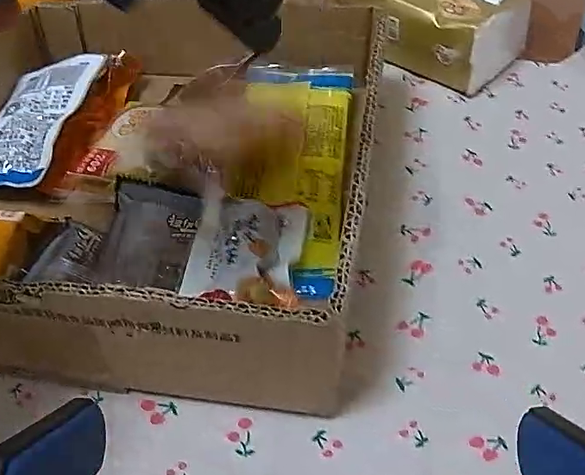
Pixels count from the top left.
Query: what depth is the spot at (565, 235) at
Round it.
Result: about 36 cm
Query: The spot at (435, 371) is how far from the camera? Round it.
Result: about 30 cm
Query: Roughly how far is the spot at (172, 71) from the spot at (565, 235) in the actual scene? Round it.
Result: about 29 cm
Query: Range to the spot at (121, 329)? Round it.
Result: about 25 cm
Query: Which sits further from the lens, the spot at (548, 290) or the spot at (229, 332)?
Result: the spot at (548, 290)
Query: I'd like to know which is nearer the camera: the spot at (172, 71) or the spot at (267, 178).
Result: the spot at (267, 178)
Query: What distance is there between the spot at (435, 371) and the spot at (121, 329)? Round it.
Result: about 15 cm
